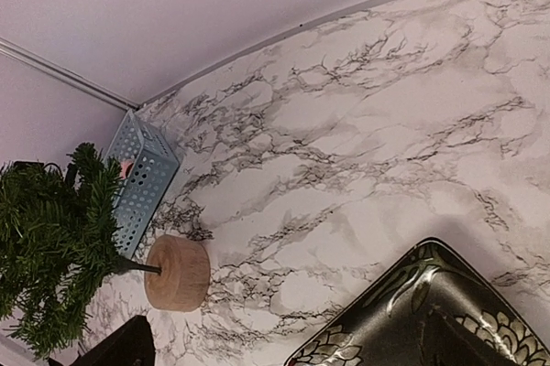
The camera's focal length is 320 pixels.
Q1. From the camera's view, which side of the stump, right or left, is farther from the gripper?
A1. left

Q2. If a banner gradually covered the image from the bottom up, which of the stump or the tree would be hidden first?
A2. the stump

Q3. With equal real widths, which would appear wider in the image: the stump or the tree?
A3. the tree

Q4. Wiping the photo from its right edge toward its left edge, which gets reached sooner, the tree or the stump?
A4. the stump

Q5. If you kept only the pixel columns with index below width / 2, would the tree still be visible?
A5. yes

Q6. Consider two claims. First: the tree is farther from the lens than the stump. Second: the stump is farther from the lens than the tree. Which one is wrong, the second claim or the first claim?
A6. the first claim

